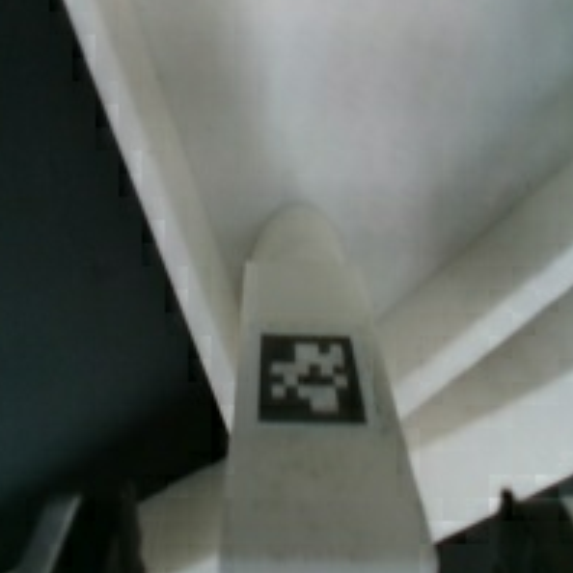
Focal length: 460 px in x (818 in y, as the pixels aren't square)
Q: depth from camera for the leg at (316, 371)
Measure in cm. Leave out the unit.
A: 9.3
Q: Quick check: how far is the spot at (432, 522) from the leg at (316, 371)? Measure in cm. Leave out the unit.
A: 6.7
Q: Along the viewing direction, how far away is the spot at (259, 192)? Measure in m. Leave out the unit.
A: 0.143
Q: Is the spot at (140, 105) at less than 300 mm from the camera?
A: yep
